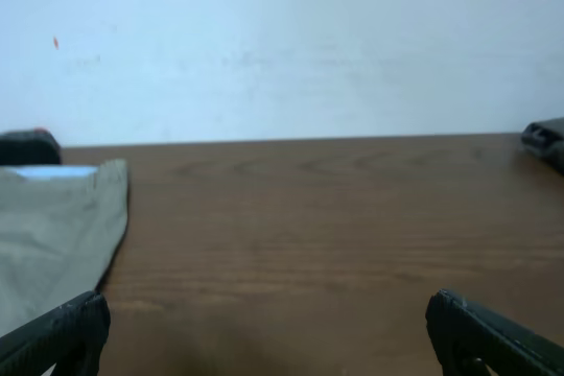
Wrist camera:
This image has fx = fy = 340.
### In 3D, how far are the fingertips from the grey cloth located at 27,233? (in cm) Roughly is fine. Just the number.
35

